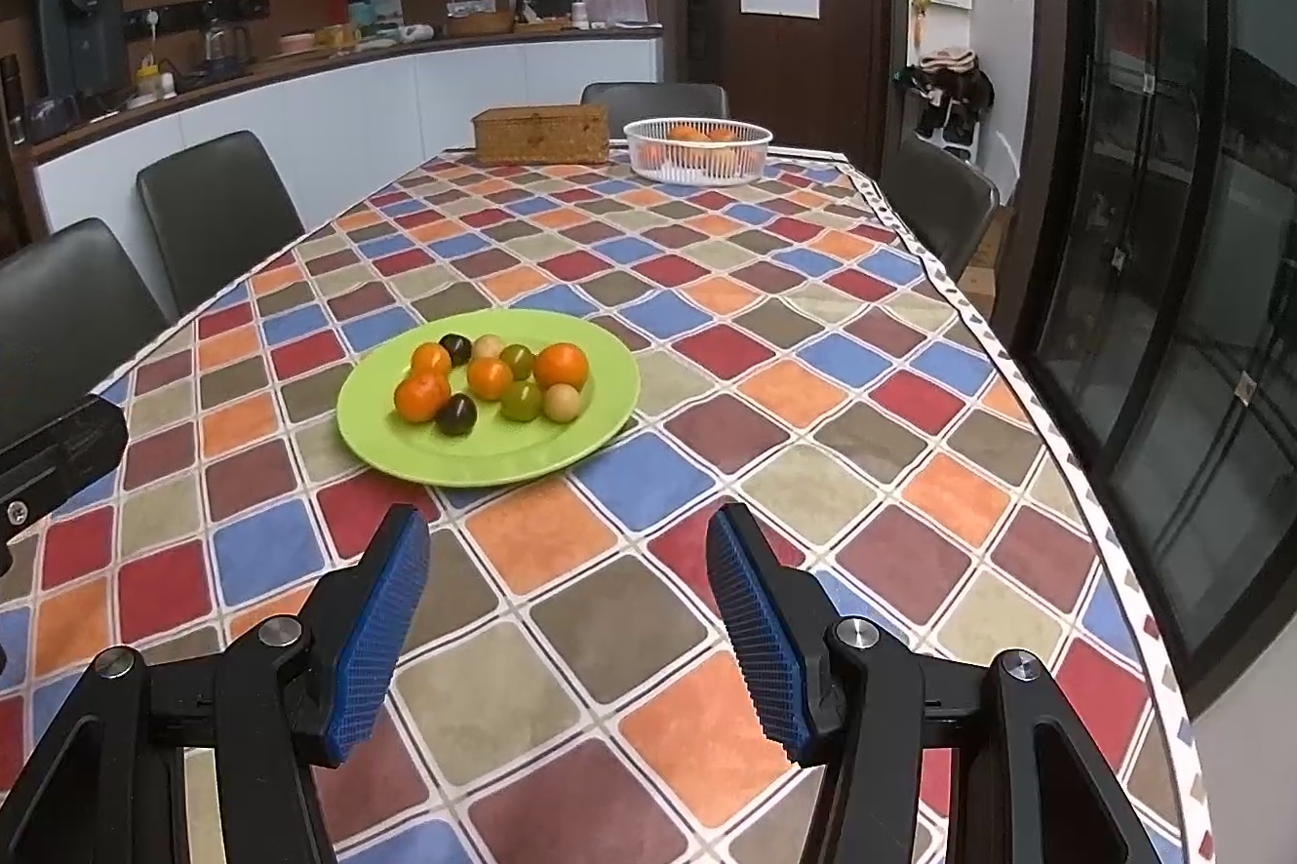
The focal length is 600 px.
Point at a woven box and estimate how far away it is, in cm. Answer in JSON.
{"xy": [567, 132], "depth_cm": 106.3}
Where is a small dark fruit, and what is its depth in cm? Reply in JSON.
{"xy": [458, 413], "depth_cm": 39.2}
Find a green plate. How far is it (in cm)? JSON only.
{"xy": [501, 449], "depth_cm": 39.0}
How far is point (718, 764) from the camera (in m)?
0.205
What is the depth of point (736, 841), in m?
0.173
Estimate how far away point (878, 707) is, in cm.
6.1
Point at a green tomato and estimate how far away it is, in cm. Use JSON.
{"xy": [523, 401], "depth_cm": 40.5}
